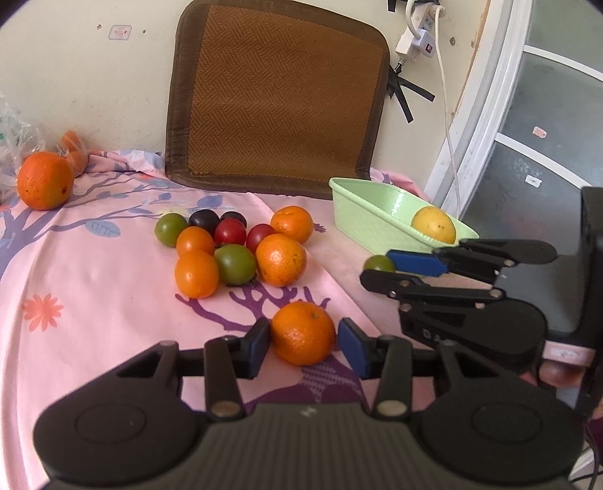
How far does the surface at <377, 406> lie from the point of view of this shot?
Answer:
About 61 mm from the camera.
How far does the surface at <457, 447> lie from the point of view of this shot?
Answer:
About 42 mm from the camera.
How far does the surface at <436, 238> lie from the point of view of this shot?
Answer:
About 309 mm from the camera.
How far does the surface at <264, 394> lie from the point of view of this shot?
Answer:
About 132 mm from the camera.
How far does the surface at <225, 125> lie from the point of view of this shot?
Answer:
About 391 mm from the camera.
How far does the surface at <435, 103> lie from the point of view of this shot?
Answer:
About 557 mm from the camera.
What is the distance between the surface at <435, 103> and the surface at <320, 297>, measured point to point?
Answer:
Around 611 mm, point to point.
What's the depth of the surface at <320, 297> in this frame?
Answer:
The depth is 216 mm.
